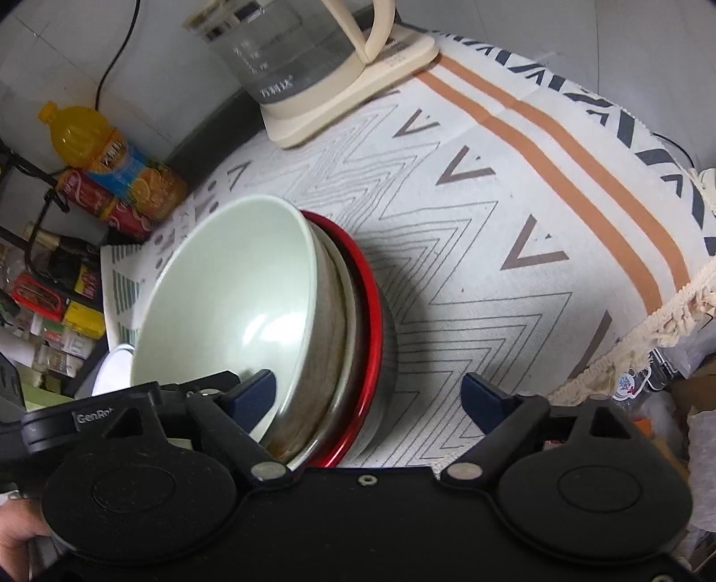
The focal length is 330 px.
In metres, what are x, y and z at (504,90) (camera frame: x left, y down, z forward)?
(-0.124, -0.187, 0.239)

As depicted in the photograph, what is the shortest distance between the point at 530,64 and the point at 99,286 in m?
0.59

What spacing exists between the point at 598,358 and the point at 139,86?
588 mm

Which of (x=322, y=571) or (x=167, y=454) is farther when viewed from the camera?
(x=167, y=454)

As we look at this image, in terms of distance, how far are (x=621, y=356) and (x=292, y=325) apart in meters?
0.20

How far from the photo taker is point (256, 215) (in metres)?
0.16

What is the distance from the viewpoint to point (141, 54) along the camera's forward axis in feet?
0.92

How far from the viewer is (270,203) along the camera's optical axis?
0.15m

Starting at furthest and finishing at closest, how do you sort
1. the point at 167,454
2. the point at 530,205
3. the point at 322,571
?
1. the point at 530,205
2. the point at 167,454
3. the point at 322,571

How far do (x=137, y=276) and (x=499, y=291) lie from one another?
47.0 centimetres

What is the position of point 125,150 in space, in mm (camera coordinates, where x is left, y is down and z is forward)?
(323, -198, 326)

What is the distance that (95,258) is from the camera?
0.39 meters

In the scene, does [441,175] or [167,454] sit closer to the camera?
[167,454]

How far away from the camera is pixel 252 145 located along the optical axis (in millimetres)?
375

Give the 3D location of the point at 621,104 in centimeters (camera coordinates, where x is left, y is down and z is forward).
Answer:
(-69.2, -52.7, 58.8)

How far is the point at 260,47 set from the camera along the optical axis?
0.23 metres

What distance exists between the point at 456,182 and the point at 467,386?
6.30 inches

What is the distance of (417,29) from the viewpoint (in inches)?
13.71

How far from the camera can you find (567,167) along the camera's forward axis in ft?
0.63

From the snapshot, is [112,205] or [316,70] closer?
[316,70]

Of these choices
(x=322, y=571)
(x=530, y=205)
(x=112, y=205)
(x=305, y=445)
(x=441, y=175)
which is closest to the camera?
(x=322, y=571)

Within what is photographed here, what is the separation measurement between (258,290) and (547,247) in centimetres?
18.0

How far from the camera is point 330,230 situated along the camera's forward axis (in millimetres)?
150
